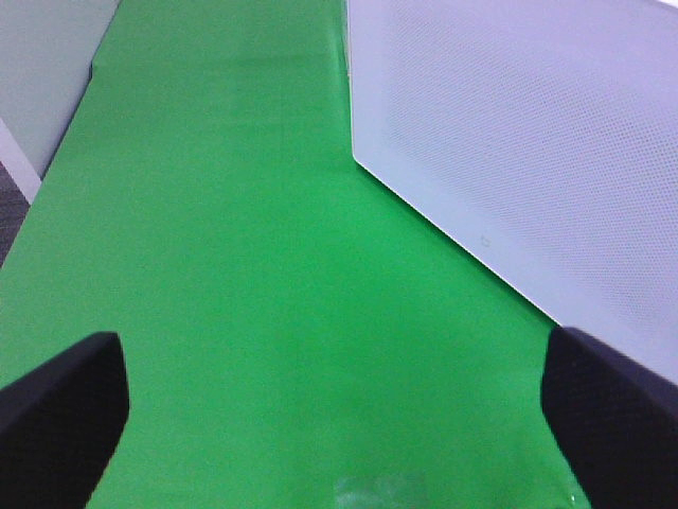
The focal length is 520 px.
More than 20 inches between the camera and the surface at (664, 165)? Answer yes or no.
no
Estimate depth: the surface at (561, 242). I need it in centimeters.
about 36.4 centimeters
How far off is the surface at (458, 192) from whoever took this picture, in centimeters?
about 43.2 centimeters
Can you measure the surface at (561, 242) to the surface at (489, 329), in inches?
about 3.9 inches
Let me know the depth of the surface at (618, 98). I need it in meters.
about 0.279 meters
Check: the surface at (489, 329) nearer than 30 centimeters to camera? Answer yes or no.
no
